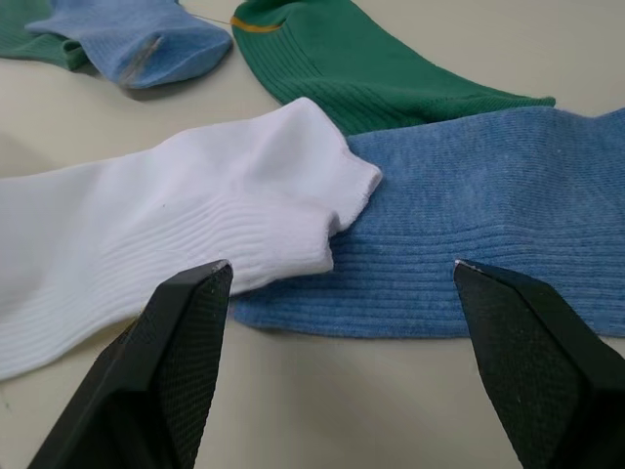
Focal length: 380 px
| the light blue sock at column 487, row 255 vs pixel column 334, row 31 nearer | light blue sock at column 487, row 255 |
| pixel column 126, row 86 vs pixel column 25, row 39 nearer | pixel column 126, row 86 |
| pixel column 580, row 247 vs pixel column 137, row 29 nearer | pixel column 580, row 247 |
